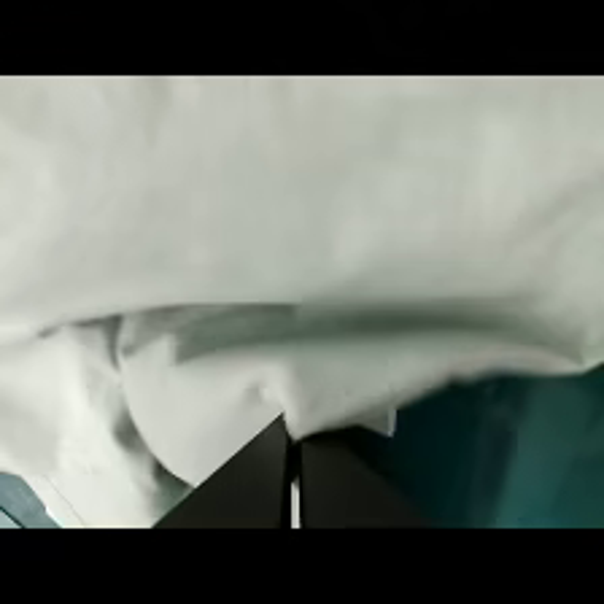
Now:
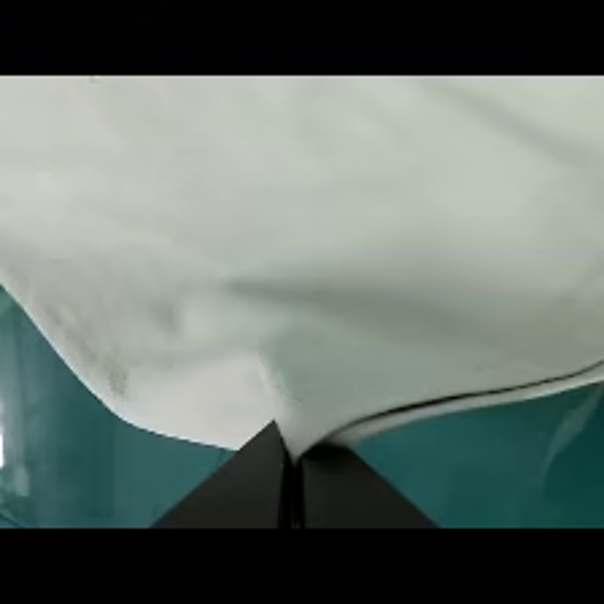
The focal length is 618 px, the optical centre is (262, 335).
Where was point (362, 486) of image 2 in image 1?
on the gripper
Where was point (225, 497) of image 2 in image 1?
on the gripper
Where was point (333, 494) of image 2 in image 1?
on the gripper
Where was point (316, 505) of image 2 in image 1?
on the gripper
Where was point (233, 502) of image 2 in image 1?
on the gripper
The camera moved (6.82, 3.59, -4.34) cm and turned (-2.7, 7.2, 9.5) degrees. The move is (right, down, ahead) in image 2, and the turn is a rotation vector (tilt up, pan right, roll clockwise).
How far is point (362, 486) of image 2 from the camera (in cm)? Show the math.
Same point in image 1: it moves with the camera, so can't triangulate
Estimated depth ≈ 14.2 cm
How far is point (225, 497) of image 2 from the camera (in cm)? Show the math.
Same point in image 1: it moves with the camera, so can't triangulate
Estimated depth ≈ 13.8 cm
